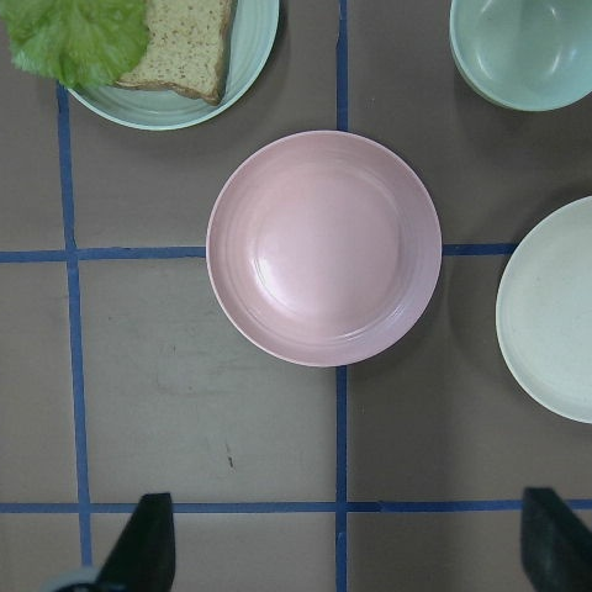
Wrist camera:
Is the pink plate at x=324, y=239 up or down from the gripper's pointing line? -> up
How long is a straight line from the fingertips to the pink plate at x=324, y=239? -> 36.7 cm
